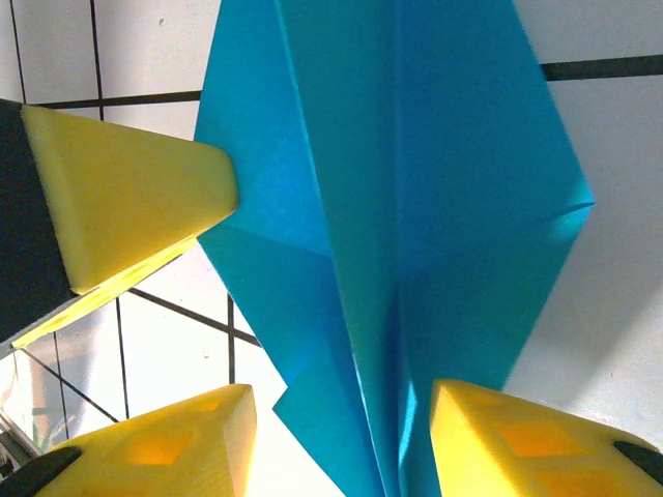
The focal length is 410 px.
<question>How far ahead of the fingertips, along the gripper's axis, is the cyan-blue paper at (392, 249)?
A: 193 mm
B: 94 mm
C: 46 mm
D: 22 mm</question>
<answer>D</answer>
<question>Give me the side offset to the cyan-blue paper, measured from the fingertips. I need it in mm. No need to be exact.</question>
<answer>right by 13 mm</answer>
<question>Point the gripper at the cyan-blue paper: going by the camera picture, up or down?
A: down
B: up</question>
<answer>B</answer>
